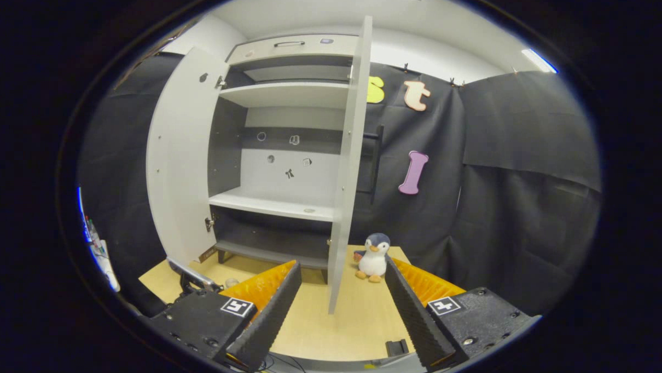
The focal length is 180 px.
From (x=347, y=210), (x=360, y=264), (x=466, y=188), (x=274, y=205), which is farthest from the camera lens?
(x=466, y=188)

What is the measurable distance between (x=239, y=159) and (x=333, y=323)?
883 mm

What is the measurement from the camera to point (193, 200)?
1.469 feet

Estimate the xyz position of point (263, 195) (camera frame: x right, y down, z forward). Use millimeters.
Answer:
(-286, 43, 704)

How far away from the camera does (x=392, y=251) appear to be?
1.002 m

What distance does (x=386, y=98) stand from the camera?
3.187 ft

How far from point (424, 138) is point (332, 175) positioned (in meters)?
0.705

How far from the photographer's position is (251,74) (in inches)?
23.14

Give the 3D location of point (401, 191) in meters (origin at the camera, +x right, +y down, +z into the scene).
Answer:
(0.453, 0.033, 1.054)

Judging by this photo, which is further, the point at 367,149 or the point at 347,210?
the point at 367,149

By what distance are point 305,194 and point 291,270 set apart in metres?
0.669

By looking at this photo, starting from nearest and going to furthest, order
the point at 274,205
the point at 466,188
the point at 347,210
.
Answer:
the point at 347,210, the point at 274,205, the point at 466,188

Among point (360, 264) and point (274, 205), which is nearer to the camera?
point (274, 205)

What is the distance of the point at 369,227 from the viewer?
3.616ft

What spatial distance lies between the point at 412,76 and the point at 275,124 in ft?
3.409

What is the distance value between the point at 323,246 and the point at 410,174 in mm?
726

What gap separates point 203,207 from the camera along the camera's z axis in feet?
1.654

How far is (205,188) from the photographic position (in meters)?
0.517

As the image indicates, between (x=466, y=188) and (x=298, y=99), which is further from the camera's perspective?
(x=466, y=188)

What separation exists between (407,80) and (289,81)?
813 mm

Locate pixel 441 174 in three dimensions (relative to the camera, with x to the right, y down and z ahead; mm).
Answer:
(735, -96, 999)

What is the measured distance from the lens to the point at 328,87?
47.1 cm

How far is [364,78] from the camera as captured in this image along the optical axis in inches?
8.86
